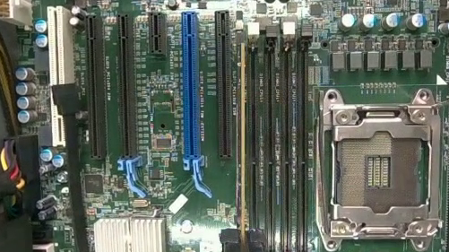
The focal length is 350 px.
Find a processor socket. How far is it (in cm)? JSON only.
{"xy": [383, 194], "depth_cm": 21.9}
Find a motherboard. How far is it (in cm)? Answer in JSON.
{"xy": [261, 84], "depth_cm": 22.0}
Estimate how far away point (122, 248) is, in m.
0.224
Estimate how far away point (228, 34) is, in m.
0.215
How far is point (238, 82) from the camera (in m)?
0.222
